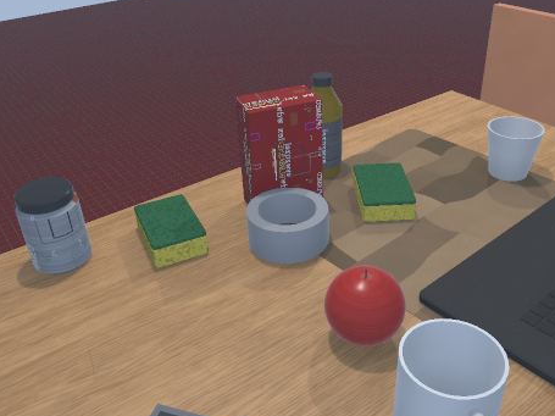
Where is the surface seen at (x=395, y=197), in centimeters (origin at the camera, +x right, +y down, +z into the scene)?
(16.2, -1.5, 79.2)

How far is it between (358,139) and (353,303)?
50.3cm

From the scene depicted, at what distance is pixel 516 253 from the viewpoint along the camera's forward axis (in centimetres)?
70.8

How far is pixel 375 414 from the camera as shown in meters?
0.539

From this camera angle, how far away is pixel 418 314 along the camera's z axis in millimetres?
645

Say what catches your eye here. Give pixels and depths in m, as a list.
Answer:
- cup (512, 151): 0.840 m
- box (279, 140): 0.768 m

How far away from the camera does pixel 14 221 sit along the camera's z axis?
2.042 metres

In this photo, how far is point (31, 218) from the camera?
69.0cm

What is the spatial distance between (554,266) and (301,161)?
0.341 meters

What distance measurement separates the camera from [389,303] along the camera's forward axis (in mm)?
570

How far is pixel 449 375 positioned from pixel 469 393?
0.93 inches

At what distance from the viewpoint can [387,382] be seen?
0.569m

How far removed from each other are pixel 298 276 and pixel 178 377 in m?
0.196

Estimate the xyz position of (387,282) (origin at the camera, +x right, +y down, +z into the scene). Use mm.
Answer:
(110, 74, 583)

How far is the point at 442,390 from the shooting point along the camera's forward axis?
0.552 m
